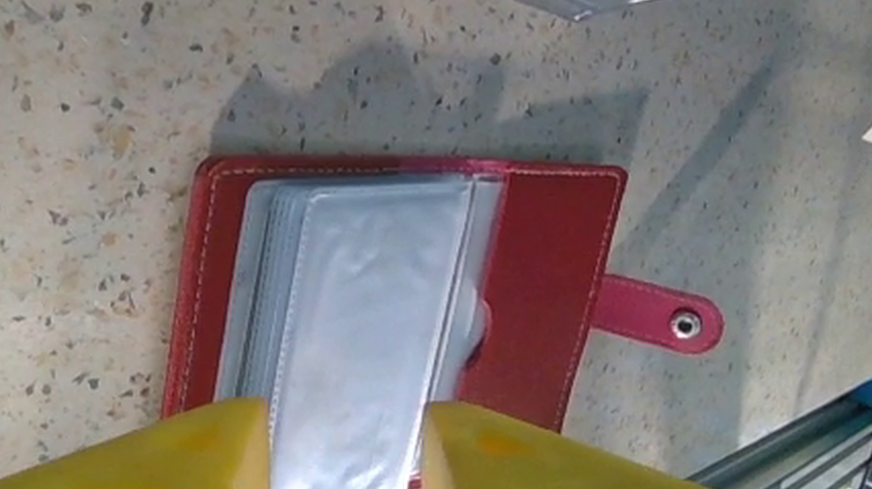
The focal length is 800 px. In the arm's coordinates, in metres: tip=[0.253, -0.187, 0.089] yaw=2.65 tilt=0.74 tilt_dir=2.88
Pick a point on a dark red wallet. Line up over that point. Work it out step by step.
Dark red wallet: at (549, 289)
Going straight down, the gripper lands at: (68, 233)
Error right in the picture: about 0.146 m
Error up in the picture: about -0.058 m
Picture right, in the arm's axes = (cos(yaw), sin(yaw)) = (cos(2.65), sin(2.65)) = (-0.882, 0.472)
Picture up, in the arm's axes = (-sin(yaw), cos(yaw)) = (-0.472, -0.882)
Move = error right * picture right + error up * picture up = 0.146 * (-0.882, 0.472) + (-0.058) * (-0.472, -0.882) = (-0.101, 0.120) m
Target = tip + move = (0.253, -0.187) + (-0.101, 0.120) = (0.152, -0.067) m
Length of the move = sqrt((-0.101)^2 + 0.120^2) = 0.157 m
Lined up to begin with (within 0.02 m)? 0.157 >= 0.02, so no
